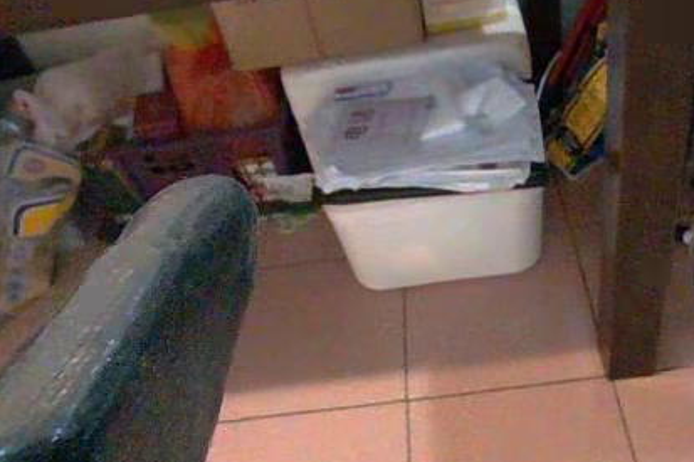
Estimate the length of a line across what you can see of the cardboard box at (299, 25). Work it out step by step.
True span ≈ 29.4 cm
Endpoints: (224, 38), (418, 7)
Span in pixels = sqrt((418 - 224)^2 + (38 - 7)^2) = 196 px
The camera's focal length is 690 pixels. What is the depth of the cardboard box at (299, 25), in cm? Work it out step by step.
Distance = focal length * true span / span in pixels = 690 * 29.4 / 196 = 103.5 cm
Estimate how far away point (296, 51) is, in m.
1.05
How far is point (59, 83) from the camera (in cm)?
111.2
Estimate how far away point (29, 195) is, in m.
1.05
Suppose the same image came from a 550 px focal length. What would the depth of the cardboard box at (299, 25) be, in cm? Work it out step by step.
Distance = focal length * true span / span in pixels = 550 * 29.4 / 196 = 82.5 cm
